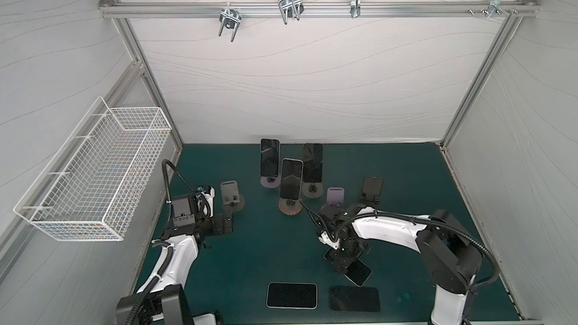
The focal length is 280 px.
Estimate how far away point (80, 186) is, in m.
0.671
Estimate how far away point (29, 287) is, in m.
0.569
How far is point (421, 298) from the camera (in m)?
0.829
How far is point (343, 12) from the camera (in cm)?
82.5
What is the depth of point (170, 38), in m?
0.918
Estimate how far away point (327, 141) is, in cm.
127.0
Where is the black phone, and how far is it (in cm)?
(343, 297), 82.3 cm
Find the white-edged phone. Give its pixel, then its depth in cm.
(296, 295), 81.3 cm
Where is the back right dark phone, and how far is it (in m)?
(313, 155), 1.008 m
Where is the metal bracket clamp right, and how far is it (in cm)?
(494, 6), 78.8 cm
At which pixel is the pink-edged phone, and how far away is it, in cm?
(292, 171), 94.4 cm
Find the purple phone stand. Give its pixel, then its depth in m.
(334, 195), 0.956 m
